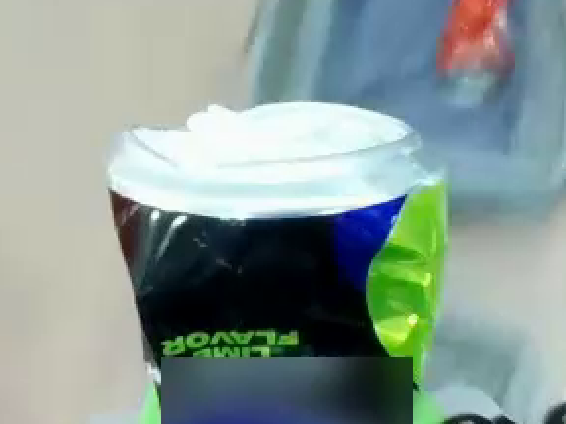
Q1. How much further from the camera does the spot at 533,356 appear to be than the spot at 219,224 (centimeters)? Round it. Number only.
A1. 36

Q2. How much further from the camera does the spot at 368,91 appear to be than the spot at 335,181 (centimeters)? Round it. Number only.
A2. 44

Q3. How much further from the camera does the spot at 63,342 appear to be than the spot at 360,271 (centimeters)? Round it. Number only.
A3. 41

